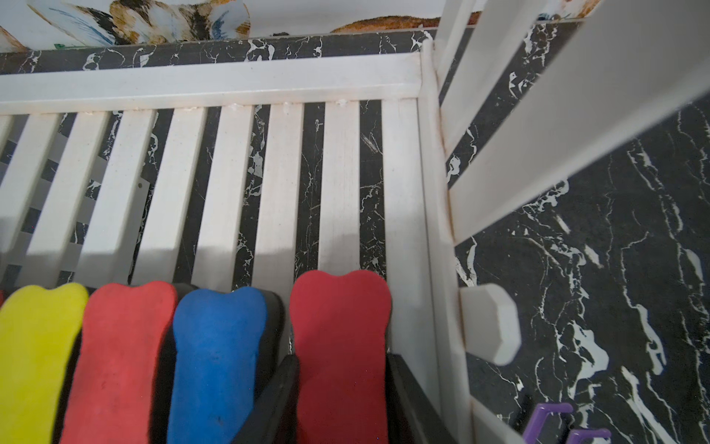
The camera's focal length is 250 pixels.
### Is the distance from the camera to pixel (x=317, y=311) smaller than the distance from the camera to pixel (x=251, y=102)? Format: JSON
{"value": true}

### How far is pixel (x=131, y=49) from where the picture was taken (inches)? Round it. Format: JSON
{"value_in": 14}

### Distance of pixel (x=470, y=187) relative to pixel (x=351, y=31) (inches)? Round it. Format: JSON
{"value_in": 14}

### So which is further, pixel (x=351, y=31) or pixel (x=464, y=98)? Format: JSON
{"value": "pixel (x=351, y=31)"}

